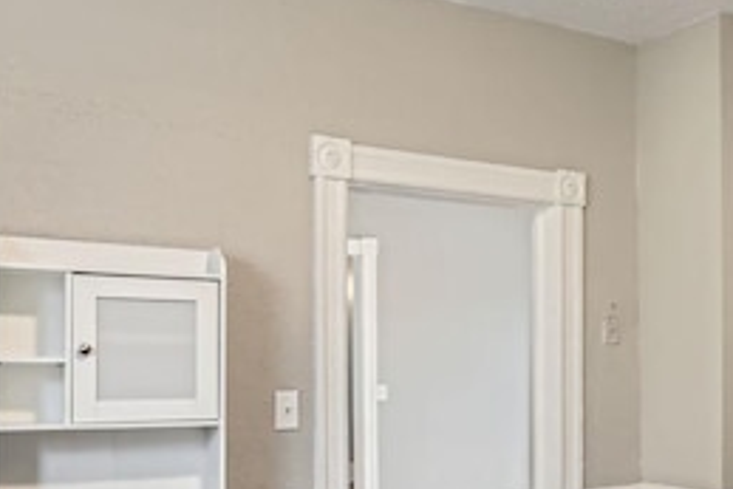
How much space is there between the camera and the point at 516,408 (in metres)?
7.35

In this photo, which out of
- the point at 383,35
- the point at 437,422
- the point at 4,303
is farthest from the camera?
the point at 437,422

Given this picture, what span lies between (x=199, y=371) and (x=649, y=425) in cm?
180

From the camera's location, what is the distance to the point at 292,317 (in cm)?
302

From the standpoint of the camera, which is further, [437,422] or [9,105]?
[437,422]

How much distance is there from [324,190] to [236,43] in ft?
1.67

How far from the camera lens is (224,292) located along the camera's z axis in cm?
272

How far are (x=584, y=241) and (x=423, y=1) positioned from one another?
1041mm

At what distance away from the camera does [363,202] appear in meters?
6.79

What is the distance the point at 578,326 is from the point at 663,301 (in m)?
0.36

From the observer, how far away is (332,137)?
10.3ft

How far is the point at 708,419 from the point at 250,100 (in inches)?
75.5

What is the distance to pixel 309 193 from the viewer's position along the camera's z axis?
3.09m

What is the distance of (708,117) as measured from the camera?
3326 mm

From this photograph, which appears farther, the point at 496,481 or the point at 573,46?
the point at 496,481

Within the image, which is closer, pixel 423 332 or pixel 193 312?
pixel 193 312

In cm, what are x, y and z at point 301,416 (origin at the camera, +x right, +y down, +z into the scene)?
(-20, 55, 298)

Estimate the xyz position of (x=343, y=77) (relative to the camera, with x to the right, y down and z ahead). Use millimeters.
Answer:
(-55, -536, 3195)

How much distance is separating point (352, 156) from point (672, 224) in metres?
1.27

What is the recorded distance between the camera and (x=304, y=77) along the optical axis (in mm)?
3140

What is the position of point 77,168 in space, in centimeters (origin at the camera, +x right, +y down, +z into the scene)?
(-78, -20, 284)

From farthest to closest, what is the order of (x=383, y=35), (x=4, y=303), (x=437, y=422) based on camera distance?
(x=437, y=422), (x=383, y=35), (x=4, y=303)

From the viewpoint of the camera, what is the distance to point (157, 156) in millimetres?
2921
